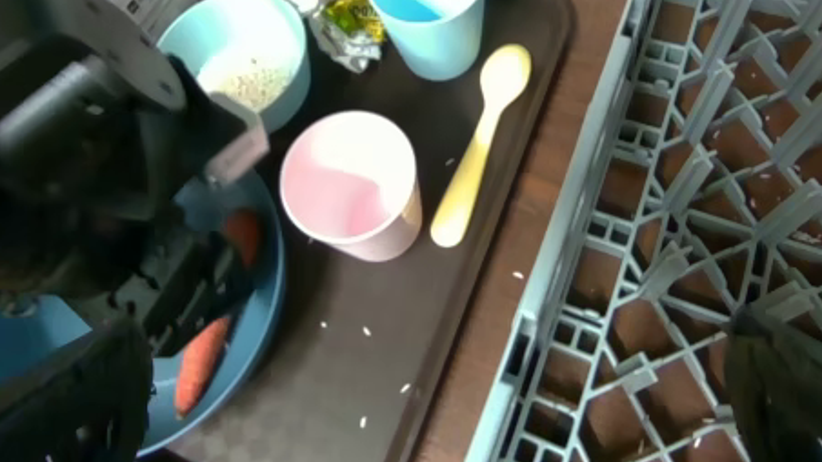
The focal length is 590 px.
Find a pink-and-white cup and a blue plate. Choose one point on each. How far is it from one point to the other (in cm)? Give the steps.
Pink-and-white cup: at (351, 204), depth ≈ 39.1 cm
Blue plate: at (17, 341), depth ≈ 37.6 cm
Difference in the image plane ≈ 23.1 cm
Depth difference = 39.1 - 37.6 = 1.5 cm
Total distance = √(difference in the image plane² + depth difference²) = √(23.1² + 1.5²) = 23.1 cm
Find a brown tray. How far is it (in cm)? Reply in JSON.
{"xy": [288, 431], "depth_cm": 35.0}
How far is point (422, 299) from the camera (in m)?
0.371
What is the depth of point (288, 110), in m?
0.431
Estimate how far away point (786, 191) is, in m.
0.357
